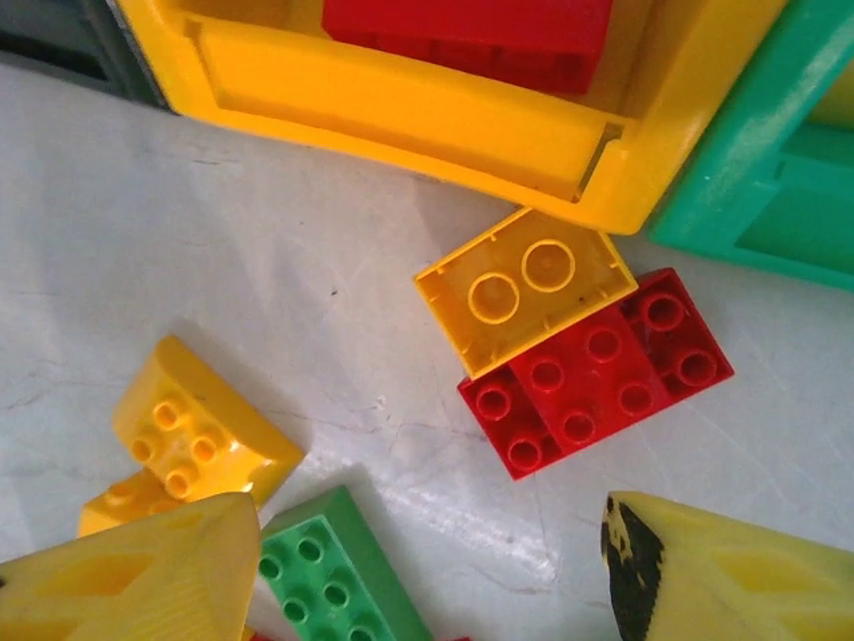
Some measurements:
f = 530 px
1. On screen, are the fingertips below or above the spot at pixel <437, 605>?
above
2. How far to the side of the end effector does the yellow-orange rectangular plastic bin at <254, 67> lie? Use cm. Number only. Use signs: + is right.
-3.9
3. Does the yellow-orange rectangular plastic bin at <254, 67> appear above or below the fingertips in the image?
above
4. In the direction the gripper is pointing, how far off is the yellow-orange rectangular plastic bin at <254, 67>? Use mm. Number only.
62
